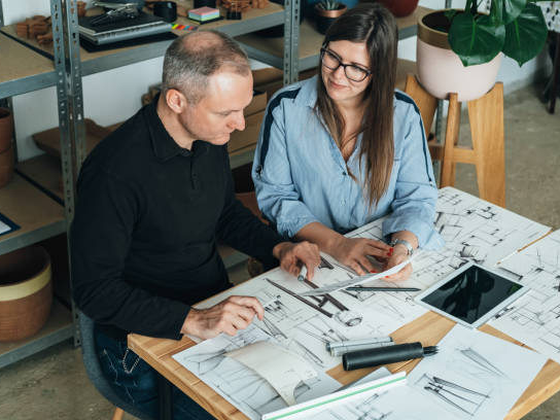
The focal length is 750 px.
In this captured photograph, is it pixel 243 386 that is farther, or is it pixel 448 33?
pixel 448 33

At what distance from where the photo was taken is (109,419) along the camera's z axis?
241cm

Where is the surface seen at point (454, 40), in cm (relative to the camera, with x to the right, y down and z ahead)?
(56, -55, 242)

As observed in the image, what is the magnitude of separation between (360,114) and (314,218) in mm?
328

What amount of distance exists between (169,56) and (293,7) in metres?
1.24

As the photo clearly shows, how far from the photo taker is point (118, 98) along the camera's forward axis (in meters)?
3.07

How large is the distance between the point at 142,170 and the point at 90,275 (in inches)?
9.9

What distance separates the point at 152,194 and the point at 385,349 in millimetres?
597

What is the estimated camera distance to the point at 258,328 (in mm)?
1566

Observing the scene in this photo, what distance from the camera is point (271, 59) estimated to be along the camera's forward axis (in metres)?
2.93

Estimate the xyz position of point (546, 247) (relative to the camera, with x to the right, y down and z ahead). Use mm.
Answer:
(679, 96, 1917)

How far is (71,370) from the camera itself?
2.63 meters

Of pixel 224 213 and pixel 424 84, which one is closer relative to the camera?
pixel 224 213

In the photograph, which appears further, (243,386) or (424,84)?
(424,84)

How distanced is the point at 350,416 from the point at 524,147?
342cm

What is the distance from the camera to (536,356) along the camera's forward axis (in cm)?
150

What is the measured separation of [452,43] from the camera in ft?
7.95

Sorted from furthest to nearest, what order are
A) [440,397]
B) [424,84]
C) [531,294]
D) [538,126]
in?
[538,126], [424,84], [531,294], [440,397]

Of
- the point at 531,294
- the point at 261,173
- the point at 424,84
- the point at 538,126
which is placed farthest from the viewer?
the point at 538,126

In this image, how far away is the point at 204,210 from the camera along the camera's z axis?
1.77 metres

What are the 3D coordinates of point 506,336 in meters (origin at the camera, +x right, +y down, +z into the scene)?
(0.47, 0.26, 1.57)

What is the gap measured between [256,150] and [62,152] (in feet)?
2.09

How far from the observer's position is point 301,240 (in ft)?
6.73
